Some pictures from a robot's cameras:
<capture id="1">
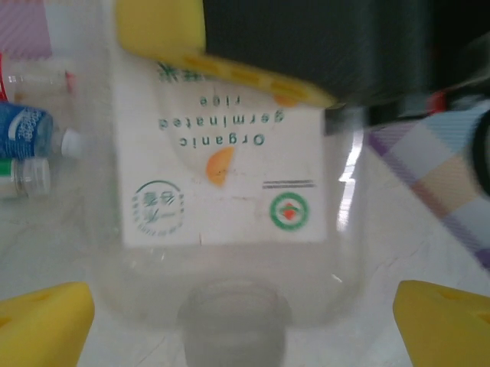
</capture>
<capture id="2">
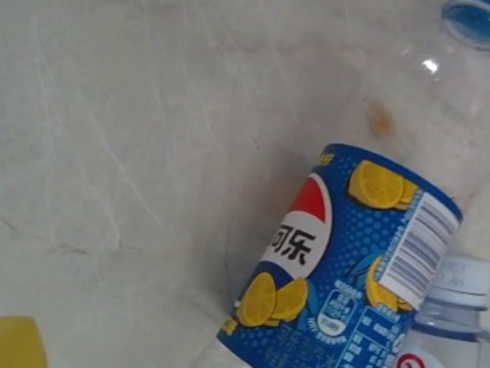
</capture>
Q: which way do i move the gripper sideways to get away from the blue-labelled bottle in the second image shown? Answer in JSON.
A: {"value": "left"}
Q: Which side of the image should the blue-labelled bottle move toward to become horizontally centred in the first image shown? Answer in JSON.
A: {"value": "right"}
